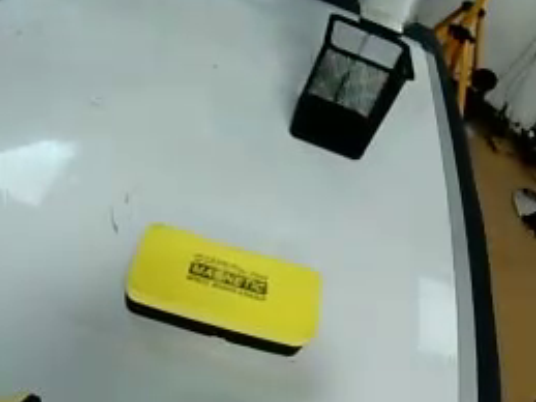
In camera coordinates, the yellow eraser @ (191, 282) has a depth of 0.235 metres.
